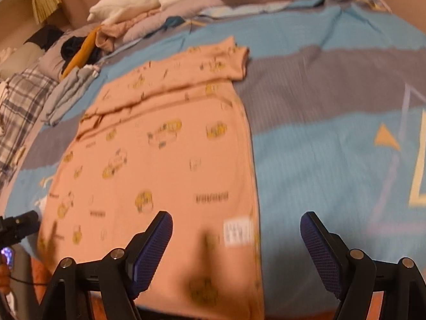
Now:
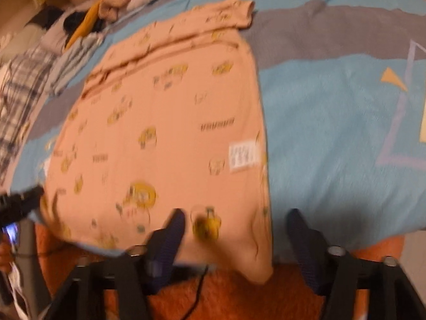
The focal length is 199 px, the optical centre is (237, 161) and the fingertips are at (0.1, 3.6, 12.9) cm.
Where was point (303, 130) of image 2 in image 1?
[295, 206]
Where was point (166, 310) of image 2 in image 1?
out of view
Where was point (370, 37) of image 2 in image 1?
[365, 87]
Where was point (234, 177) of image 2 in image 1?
[229, 252]
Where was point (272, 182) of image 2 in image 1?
[264, 258]
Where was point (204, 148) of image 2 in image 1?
[199, 222]
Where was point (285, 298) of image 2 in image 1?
out of view
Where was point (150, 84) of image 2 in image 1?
[145, 139]
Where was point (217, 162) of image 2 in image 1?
[213, 237]
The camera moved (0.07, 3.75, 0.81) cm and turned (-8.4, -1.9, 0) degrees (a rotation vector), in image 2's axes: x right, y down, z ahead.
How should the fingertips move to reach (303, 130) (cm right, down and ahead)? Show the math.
In image 1: (295, 206)
Lens distortion: too large to triangulate
Estimated depth ≈ 14.5 cm
Right of the camera ≈ 5.1 cm
Down from the camera ≈ -2.4 cm
From the fingertips = (right, down, depth) - fingertips = (5.1, -2.4, 14.5) - (0.1, 3.6, 12.9) = (5.0, -6.0, 1.6) cm
Between the fingers? no
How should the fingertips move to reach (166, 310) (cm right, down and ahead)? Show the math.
In image 1: out of view, so can't triangulate
Estimated depth ≈ 17.4 cm
Right of the camera ≈ -8.3 cm
Down from the camera ≈ 17.5 cm
From the fingertips = (right, down, depth) - fingertips = (-8.3, 17.5, 17.4) - (0.1, 3.6, 12.9) = (-8.4, 13.9, 4.5) cm
Between the fingers? no
